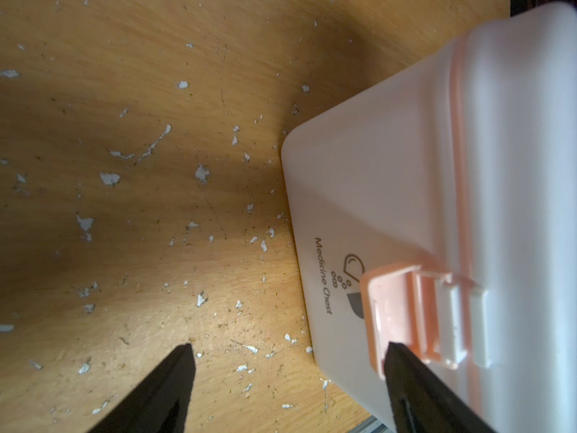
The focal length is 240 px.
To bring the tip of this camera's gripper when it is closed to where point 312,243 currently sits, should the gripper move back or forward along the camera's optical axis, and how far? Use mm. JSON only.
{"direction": "forward", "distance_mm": 81}

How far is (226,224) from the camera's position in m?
0.172

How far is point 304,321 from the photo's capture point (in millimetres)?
214

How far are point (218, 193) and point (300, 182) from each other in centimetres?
5.8

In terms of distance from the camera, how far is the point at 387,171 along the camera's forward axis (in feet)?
0.374

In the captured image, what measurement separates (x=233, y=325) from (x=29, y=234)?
0.405 ft

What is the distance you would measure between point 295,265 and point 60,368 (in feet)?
0.503

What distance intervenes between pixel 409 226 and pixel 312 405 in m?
0.195

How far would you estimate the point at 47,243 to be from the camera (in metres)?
0.119

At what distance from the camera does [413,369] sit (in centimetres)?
8.5

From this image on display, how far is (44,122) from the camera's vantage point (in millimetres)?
118

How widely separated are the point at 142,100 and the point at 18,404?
157mm

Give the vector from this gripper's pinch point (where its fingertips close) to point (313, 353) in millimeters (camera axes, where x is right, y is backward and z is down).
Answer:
(24, -125, 65)

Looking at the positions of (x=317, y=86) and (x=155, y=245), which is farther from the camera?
(x=317, y=86)

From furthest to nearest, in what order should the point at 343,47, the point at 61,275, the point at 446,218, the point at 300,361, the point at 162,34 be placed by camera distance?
the point at 343,47, the point at 300,361, the point at 162,34, the point at 61,275, the point at 446,218

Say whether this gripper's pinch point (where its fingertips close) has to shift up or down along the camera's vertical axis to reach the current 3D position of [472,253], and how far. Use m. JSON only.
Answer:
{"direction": "up", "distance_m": 0.039}

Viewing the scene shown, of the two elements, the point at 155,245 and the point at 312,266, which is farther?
the point at 312,266

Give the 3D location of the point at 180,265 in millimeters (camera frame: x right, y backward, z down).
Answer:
(-69, -155, 29)

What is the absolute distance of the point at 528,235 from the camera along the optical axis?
8.2 centimetres

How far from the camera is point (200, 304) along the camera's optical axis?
16.2 cm

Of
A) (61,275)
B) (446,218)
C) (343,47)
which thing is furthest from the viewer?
(343,47)

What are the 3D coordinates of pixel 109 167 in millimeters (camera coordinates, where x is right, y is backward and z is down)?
(-99, -133, -25)

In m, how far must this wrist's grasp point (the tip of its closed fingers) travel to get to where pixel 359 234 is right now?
0.071

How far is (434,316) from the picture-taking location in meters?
0.102

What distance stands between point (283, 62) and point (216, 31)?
0.181ft

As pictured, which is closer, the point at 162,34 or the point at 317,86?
the point at 162,34

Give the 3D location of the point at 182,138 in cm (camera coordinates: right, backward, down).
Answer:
(-6.8, -15.5, -4.7)
